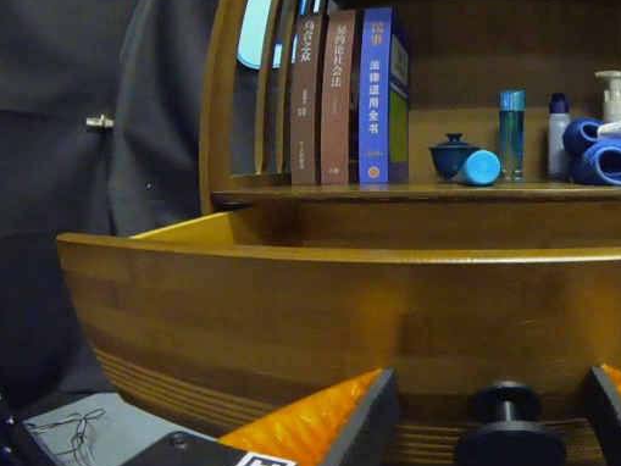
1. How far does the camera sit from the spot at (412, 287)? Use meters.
Around 0.130 meters.
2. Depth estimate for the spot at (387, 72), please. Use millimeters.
Around 468 millimeters.
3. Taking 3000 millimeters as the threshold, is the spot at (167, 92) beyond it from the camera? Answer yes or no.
No.
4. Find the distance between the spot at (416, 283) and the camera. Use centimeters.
Around 12.9 centimeters.
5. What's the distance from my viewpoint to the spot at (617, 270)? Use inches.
Around 3.9 inches.
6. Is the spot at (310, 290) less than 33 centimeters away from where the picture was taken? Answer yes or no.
Yes.
